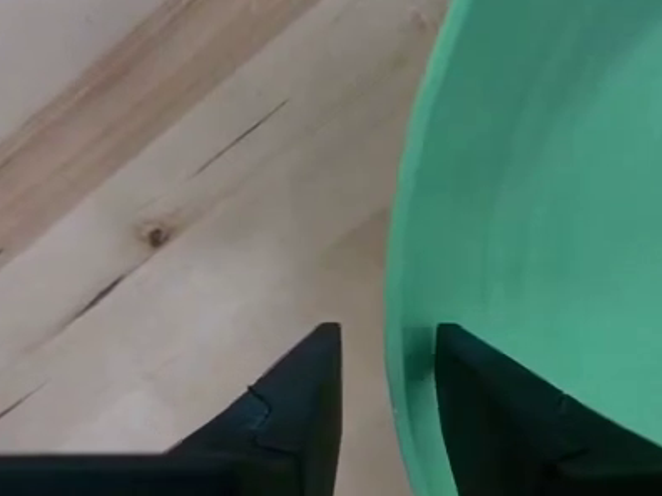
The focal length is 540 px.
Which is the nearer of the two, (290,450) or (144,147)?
(290,450)

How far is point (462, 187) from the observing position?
10.3 cm

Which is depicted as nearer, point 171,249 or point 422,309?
point 422,309

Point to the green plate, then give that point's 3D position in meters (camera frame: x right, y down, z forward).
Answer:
(644, 204), at (0.068, -0.009, 0.115)

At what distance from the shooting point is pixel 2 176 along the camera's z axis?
0.419 feet

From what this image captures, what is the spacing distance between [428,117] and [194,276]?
0.234 ft

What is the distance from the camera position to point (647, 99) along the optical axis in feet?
0.355

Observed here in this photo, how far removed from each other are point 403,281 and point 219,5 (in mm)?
70

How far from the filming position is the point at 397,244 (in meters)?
0.093

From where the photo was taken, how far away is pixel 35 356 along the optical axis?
141 millimetres

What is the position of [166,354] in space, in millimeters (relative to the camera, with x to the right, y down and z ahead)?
(-42, 27, 139)

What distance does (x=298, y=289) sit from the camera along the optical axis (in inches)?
5.20

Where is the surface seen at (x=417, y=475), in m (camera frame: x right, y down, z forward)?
(0.016, 0.044, 0.102)

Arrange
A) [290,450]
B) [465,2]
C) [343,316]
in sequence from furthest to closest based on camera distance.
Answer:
[343,316] > [465,2] > [290,450]

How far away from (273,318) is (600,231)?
7.8 centimetres

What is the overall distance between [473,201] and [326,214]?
35 millimetres

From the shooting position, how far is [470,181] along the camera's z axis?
10.4 centimetres

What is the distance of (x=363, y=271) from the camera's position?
0.425ft
